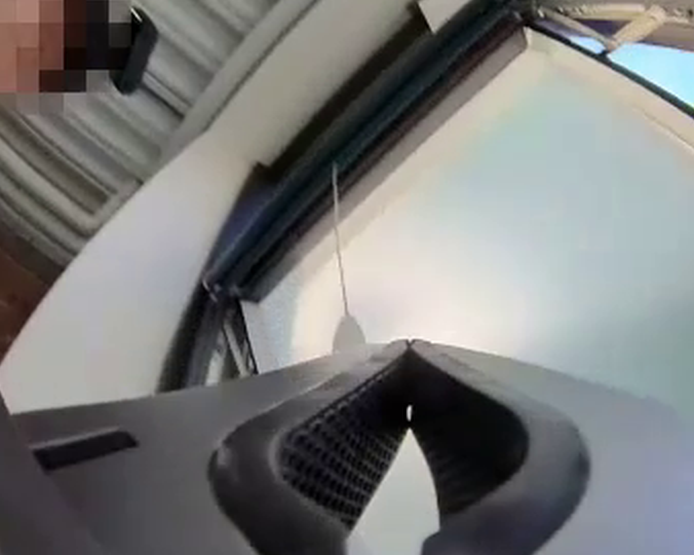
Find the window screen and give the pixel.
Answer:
[528,225]

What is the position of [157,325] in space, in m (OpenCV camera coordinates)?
(-0.385, 0.112, 0.627)

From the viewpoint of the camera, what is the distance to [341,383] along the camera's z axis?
88mm

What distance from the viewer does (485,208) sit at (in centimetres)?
42.1

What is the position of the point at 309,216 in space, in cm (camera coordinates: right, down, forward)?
(-7.2, -10.9, 57.4)

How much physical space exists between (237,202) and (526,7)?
1.044 m

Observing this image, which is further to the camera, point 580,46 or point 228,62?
point 228,62

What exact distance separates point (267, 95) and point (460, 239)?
3.340 ft

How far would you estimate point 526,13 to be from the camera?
0.308m

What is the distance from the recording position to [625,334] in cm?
28.6

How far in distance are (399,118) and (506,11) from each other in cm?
25.6

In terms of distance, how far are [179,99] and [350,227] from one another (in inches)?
52.06

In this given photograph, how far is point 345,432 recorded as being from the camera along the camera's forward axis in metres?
0.084

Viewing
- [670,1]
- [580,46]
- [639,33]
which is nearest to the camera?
[670,1]

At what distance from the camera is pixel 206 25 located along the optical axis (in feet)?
3.556

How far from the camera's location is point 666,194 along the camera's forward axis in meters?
0.248

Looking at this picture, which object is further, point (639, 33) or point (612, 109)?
point (612, 109)

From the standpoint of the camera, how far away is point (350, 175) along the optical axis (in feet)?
1.714
